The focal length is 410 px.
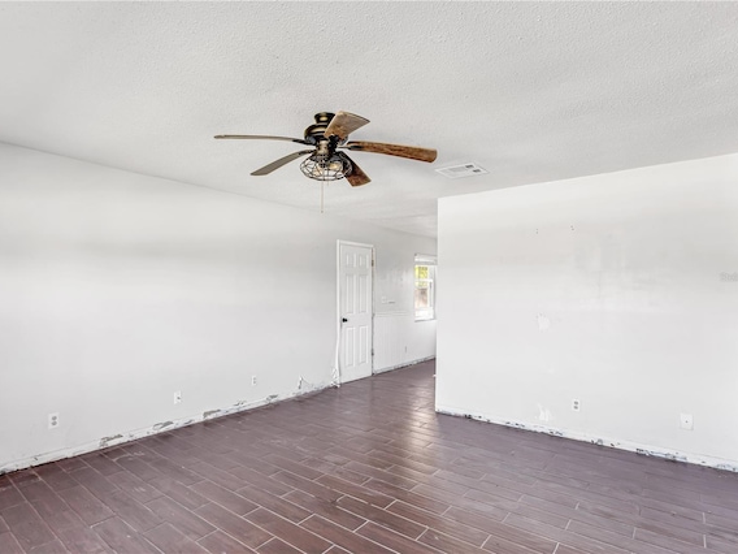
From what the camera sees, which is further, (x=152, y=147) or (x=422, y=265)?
(x=422, y=265)

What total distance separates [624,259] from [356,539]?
10.5 feet

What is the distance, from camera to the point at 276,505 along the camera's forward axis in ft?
8.50

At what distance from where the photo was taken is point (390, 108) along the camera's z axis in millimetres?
2370

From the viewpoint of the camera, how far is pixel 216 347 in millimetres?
4311

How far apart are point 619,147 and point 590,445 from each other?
255 centimetres

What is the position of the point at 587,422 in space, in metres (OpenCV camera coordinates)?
(2.00, 1.33, 3.83)

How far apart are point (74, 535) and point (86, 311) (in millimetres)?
1744

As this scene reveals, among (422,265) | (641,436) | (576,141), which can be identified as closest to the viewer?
(576,141)

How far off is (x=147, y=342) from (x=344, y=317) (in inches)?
113

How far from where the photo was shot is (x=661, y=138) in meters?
2.92

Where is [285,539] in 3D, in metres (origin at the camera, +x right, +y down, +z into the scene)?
(-0.47, 1.45, 2.23)

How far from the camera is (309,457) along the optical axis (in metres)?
3.36

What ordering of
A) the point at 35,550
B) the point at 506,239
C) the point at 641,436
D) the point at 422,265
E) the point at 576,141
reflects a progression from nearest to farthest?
1. the point at 35,550
2. the point at 576,141
3. the point at 641,436
4. the point at 506,239
5. the point at 422,265

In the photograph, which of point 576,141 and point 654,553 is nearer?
point 654,553

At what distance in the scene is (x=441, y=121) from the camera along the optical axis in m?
2.58

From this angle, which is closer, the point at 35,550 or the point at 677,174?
the point at 35,550

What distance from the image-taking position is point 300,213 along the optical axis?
17.6 ft

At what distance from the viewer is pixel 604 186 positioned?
3.80m

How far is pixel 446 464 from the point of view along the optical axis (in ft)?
10.7

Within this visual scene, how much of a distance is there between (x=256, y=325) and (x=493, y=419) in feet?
9.23

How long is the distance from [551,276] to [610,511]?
209cm

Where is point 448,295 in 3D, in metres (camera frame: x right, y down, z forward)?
(0.90, 0.21, 4.66)
